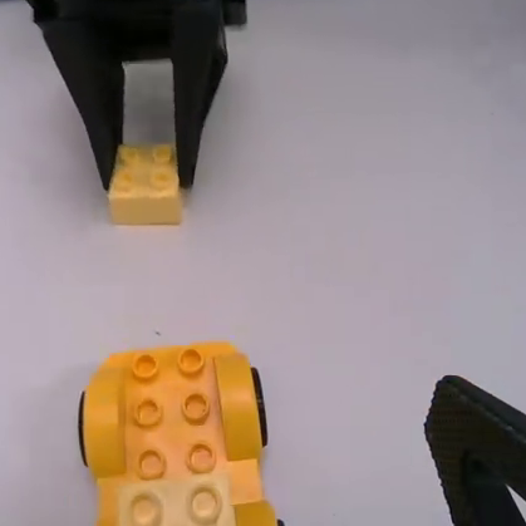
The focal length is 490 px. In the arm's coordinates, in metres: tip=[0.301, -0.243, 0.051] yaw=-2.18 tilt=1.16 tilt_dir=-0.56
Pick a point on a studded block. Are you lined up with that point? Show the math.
Studded block: pixel (144, 203)
Spot straight below the gripper: (224, 475)
Error right in the image ≈ -0.036 m
Error up in the image ≈ 0.123 m
Image right, in the arm's axes = (cos(yaw), sin(yaw)) = (cos(-2.18), sin(-2.18)) = (-0.572, -0.820)
Image up, in the arm's axes = (-sin(yaw), cos(yaw)) = (0.820, -0.572)
Move = error right * image right + error up * image up = -0.036 * (-0.572, -0.820) + 0.123 * (0.820, -0.572) = (0.121, -0.041) m
Goal = tip + move = (0.301, -0.243) + (0.121, -0.041) = (0.422, -0.284) m
Distance to move = sqrt(0.121^2 + (-0.041)^2) = 0.128 m
Lined up (within 0.02 m)? 0.128 >= 0.02, so no
